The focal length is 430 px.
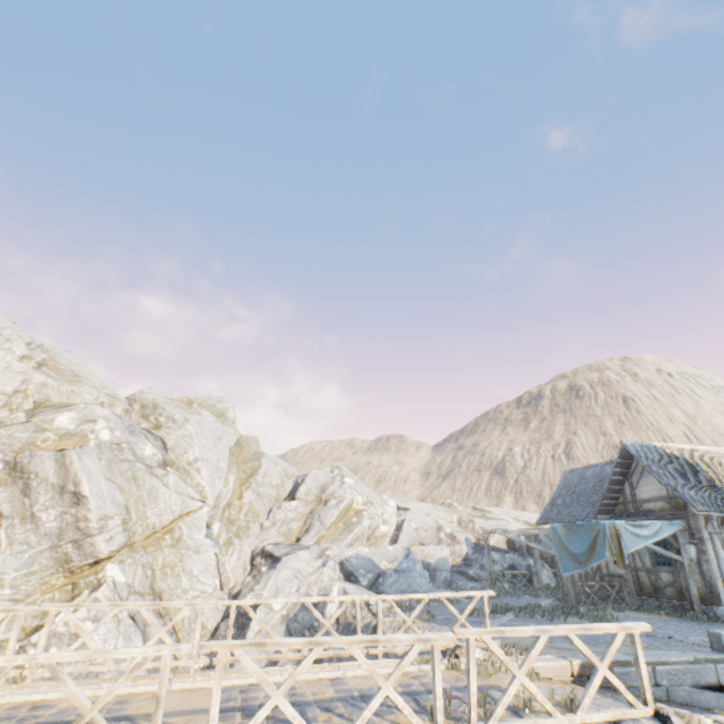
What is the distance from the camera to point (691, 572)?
1481cm

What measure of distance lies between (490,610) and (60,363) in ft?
87.9

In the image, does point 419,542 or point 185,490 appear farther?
point 419,542

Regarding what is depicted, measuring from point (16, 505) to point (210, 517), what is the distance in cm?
821

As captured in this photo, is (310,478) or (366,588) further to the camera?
(310,478)

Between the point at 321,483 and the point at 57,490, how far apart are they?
575 inches

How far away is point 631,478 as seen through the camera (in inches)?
721

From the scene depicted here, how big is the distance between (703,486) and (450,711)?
15879 mm

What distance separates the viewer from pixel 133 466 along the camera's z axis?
860 inches

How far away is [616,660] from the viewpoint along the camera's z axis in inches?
345

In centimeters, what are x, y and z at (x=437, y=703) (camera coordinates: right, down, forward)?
(89, 401, 495)

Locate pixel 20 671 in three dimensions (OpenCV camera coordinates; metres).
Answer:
(-5.78, 5.27, 7.38)

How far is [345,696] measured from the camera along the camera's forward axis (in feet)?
22.4

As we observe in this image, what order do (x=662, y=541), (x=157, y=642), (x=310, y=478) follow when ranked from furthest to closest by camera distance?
(x=310, y=478) > (x=157, y=642) > (x=662, y=541)

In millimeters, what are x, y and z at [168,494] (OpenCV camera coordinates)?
(-9870, 6838, 22062)

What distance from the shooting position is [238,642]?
4.73 metres

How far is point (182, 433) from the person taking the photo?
85.3 ft

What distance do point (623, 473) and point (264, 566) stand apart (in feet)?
58.6

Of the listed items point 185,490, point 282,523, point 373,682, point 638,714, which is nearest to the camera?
point 638,714

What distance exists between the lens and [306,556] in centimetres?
2209

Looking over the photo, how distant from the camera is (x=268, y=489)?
2829 cm

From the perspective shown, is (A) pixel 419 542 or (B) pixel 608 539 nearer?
(B) pixel 608 539

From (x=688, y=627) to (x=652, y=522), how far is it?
3.33 metres
